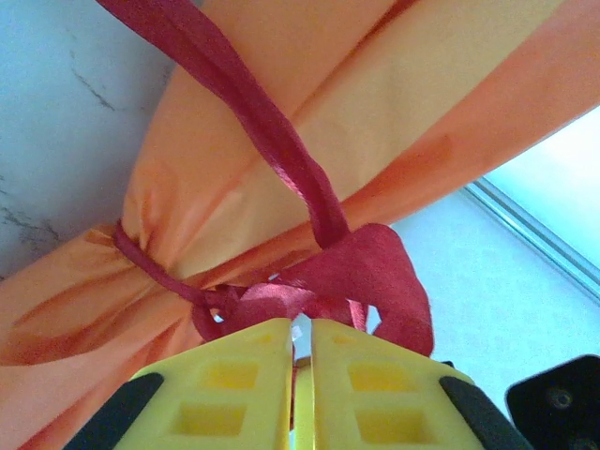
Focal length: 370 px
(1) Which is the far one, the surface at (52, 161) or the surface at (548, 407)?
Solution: the surface at (548, 407)
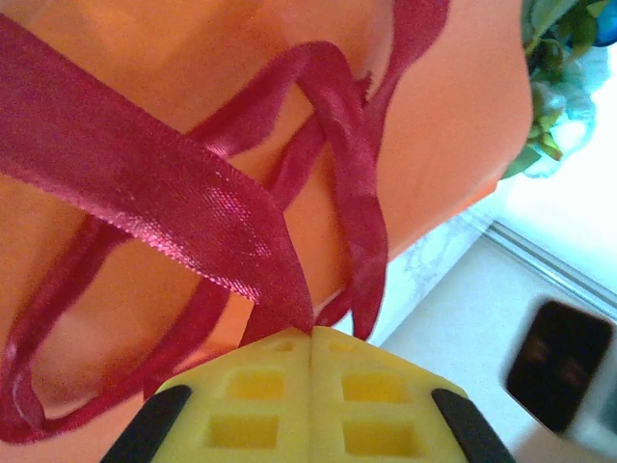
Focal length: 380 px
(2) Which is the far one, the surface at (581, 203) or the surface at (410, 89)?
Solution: the surface at (581, 203)
